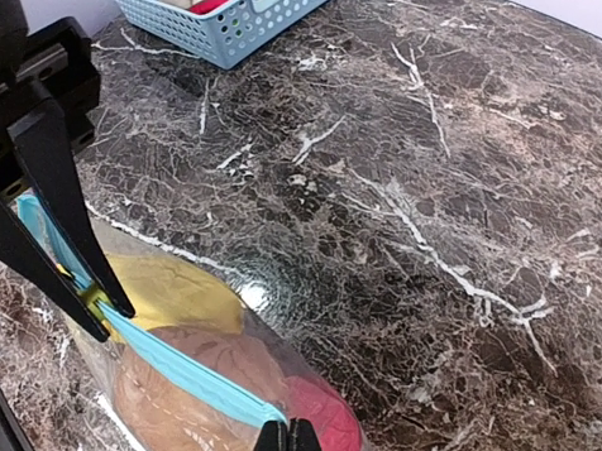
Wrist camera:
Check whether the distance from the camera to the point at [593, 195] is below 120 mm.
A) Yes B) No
B
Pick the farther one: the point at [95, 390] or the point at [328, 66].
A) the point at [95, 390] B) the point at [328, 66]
B
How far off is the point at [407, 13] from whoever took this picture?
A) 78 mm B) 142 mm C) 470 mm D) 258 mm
C
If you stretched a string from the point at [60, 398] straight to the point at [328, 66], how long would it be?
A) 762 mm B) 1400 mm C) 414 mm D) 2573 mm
C
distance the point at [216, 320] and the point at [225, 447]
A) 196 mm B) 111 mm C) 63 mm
C
